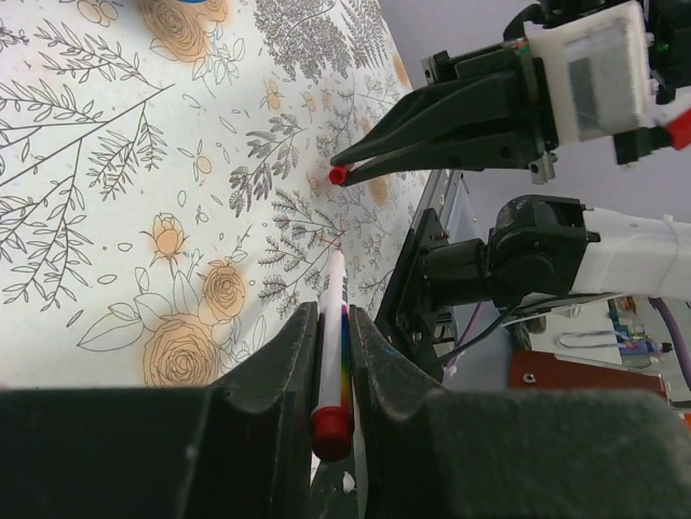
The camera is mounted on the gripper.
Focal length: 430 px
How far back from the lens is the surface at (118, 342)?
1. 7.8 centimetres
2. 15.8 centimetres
2.
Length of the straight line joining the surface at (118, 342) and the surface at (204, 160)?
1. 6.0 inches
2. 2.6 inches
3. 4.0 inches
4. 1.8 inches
3.
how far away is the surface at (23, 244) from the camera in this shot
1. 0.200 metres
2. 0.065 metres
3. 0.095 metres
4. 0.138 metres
4.
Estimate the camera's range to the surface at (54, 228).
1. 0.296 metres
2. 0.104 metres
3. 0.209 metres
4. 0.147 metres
4.
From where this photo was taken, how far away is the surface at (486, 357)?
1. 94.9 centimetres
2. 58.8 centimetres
2.
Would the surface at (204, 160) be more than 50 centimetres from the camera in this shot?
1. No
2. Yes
1.
